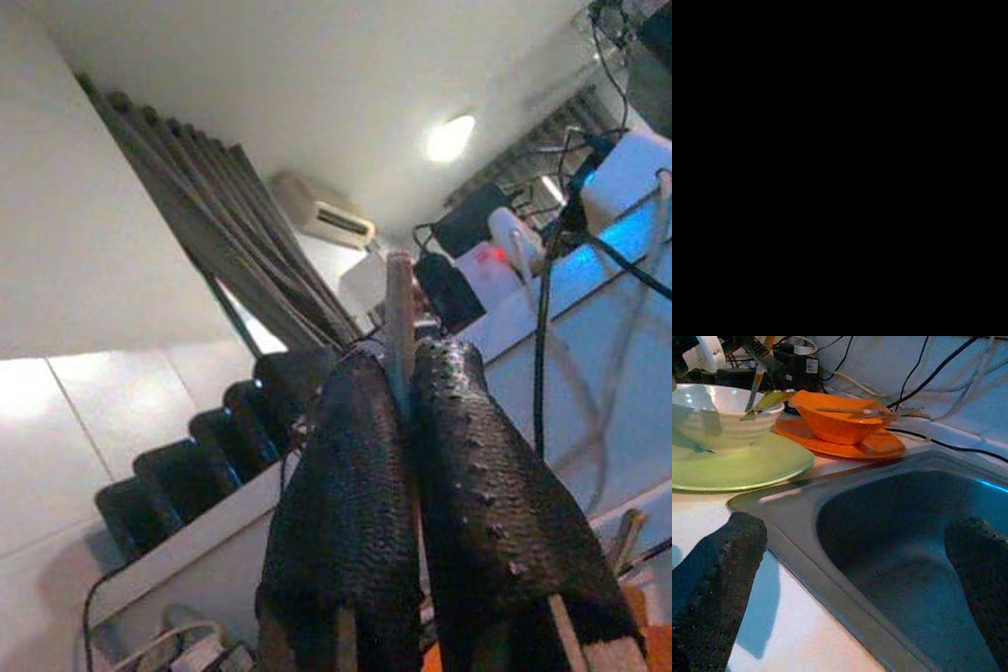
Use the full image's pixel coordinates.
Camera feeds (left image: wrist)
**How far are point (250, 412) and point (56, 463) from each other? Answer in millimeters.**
Best guess: 351 mm.

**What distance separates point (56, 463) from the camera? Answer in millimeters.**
I'd estimate 824 mm.

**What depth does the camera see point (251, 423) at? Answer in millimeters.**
Roughly 669 mm.

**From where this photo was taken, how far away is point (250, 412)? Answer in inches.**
Estimated at 26.3 in.

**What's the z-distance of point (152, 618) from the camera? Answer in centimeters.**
I'd say 69.1 cm.

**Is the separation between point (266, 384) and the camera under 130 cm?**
Yes.

